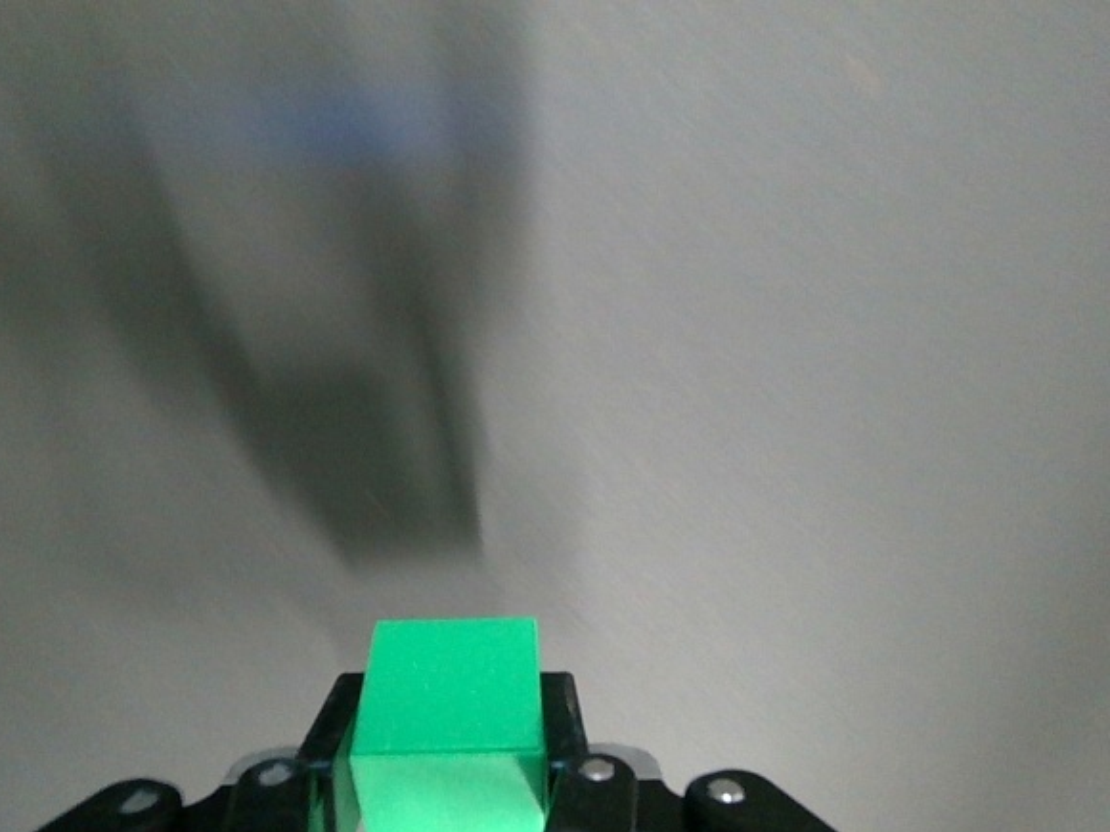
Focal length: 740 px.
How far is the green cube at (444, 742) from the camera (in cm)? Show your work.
Real span ≈ 3.3 cm
Opposite edges: (352, 744), (544, 740)
Span in pixels = √((544 - 352)² + (744 - 740)²) = 192 px
Depth = focal length · real span / span in pixels = 740 · 3.3 / 192 = 12.7 cm
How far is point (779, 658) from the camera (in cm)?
21.9
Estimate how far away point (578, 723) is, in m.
0.14
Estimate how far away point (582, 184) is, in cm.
14.2
